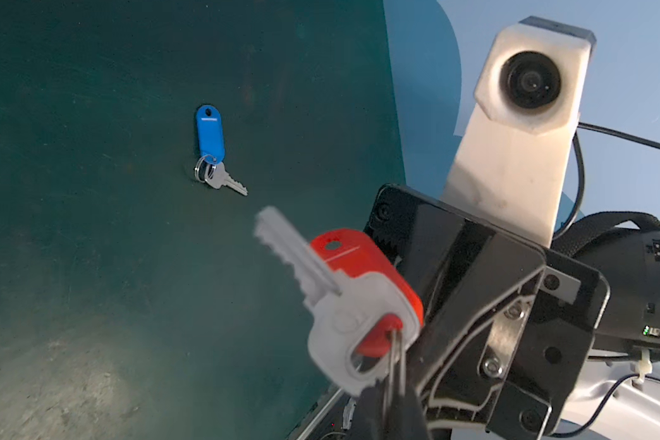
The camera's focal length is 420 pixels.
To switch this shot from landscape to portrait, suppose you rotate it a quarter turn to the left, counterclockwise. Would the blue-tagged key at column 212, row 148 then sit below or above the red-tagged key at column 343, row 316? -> below
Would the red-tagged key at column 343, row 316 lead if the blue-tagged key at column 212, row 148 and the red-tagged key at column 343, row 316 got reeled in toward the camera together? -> yes
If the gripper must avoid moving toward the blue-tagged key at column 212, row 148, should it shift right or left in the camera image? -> right
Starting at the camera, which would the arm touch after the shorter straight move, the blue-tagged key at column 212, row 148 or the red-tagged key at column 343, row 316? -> the red-tagged key
